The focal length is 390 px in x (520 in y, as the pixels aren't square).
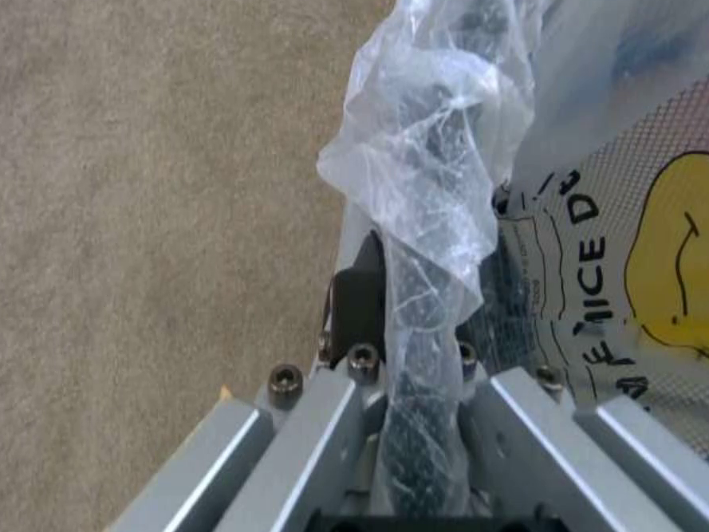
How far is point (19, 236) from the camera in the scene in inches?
14.35

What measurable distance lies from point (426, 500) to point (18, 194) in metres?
0.455

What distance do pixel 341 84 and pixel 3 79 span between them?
35.7 cm

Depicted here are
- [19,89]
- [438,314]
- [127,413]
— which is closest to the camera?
[438,314]

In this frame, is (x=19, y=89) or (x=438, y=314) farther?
(x=19, y=89)

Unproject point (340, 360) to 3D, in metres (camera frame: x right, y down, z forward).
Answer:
(-0.004, 0.020, 0.108)

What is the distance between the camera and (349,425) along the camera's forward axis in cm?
8.8

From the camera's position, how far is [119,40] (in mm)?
425

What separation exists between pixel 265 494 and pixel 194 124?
1.338 feet

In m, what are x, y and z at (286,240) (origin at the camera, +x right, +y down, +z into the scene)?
(-0.071, -0.020, 0.406)

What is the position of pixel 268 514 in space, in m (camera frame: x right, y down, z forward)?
(-0.014, 0.030, 0.063)

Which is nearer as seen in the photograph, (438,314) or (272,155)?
(438,314)

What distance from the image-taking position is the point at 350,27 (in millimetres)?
468

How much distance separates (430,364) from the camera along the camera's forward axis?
96 mm

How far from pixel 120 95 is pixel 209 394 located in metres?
0.259

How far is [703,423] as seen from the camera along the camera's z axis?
7.60 inches

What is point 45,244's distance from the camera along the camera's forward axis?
366 millimetres

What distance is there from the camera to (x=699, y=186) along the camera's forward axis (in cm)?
17.9

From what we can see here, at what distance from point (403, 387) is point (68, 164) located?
43.0cm

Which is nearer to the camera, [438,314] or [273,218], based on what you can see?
[438,314]

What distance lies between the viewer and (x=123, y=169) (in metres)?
0.392

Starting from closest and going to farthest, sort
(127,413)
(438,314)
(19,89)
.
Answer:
(438,314)
(127,413)
(19,89)
